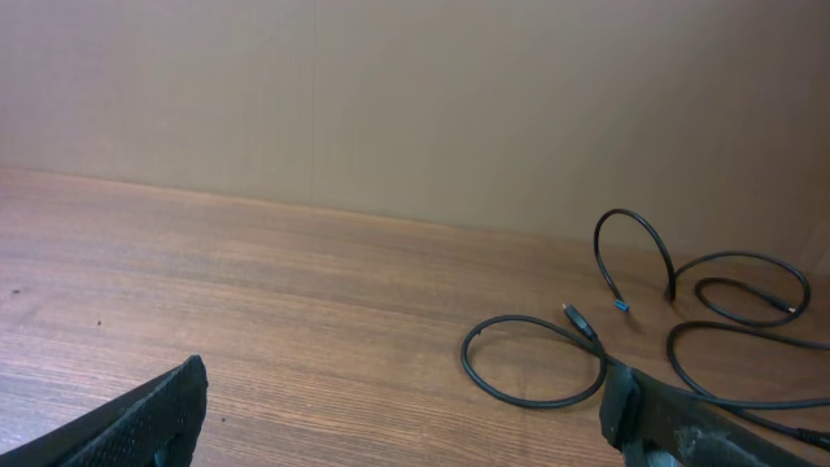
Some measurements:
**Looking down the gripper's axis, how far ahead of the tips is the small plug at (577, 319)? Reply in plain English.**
Approximately 0.276 meters.

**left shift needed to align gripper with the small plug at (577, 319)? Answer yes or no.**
no

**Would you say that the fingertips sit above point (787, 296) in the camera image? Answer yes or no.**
No.

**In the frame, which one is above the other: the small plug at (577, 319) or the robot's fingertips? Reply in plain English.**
In the frame, the small plug at (577, 319) is above the robot's fingertips.

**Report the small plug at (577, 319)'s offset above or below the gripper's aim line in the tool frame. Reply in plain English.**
Go 0.183 meters down.

